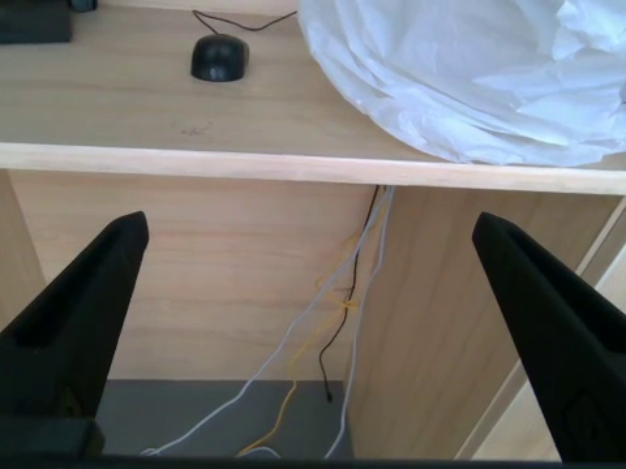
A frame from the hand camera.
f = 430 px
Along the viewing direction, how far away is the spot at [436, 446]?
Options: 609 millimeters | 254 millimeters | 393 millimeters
609 millimeters

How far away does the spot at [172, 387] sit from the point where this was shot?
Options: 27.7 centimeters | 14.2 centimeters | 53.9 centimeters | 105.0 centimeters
105.0 centimeters

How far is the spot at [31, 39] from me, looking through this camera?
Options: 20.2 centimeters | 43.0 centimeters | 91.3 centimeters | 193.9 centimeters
43.0 centimeters

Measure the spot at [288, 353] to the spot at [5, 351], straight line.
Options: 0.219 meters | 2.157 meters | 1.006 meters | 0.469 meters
1.006 meters

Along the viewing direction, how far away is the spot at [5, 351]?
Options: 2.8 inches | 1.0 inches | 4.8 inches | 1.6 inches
2.8 inches

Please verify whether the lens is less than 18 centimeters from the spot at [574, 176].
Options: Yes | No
No

